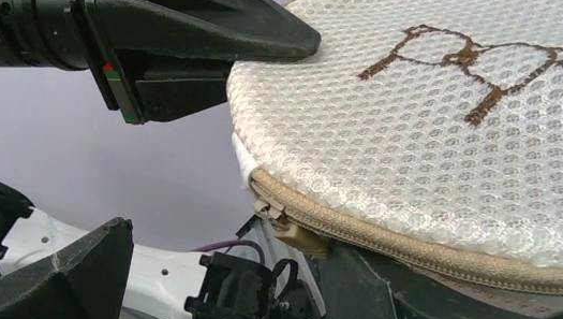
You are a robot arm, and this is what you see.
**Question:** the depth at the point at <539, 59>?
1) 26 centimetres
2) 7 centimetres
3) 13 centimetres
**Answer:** 3)

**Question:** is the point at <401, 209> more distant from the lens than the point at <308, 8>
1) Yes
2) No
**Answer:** 2)

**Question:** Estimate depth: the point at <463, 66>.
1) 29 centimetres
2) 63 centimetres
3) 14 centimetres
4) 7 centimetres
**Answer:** 3)

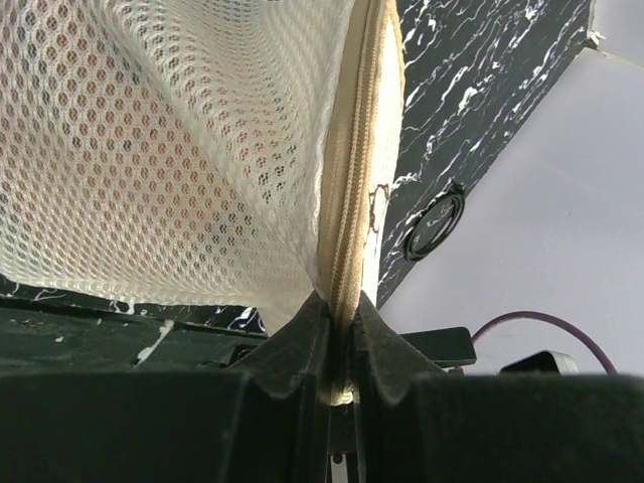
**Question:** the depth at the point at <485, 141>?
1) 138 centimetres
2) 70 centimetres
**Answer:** 2)

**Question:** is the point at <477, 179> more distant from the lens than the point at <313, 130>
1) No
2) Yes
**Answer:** 2)

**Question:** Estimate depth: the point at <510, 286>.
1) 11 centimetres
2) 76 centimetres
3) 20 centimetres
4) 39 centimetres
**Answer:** 2)

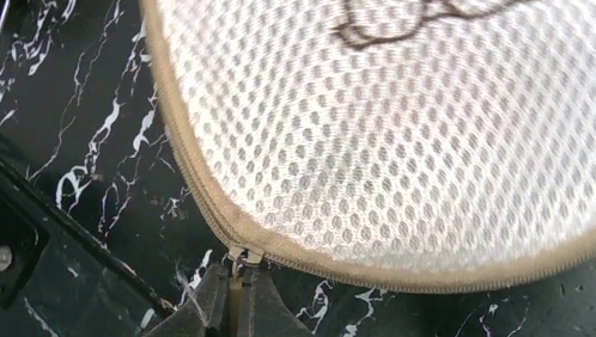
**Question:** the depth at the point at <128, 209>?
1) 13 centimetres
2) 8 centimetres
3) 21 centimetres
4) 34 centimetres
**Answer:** 4)

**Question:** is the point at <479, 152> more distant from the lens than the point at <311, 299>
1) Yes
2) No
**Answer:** 2)

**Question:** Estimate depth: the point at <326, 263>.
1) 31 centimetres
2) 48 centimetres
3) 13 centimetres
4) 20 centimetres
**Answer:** 3)

